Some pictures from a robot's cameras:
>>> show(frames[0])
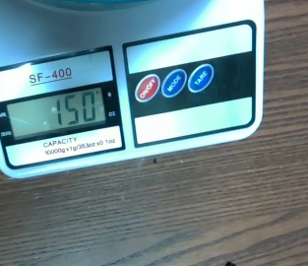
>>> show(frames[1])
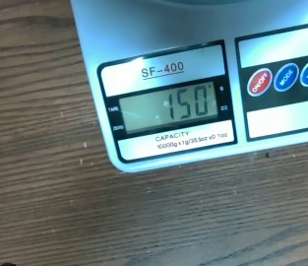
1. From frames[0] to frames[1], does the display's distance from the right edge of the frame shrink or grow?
Shrink
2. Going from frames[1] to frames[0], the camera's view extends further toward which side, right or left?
Right
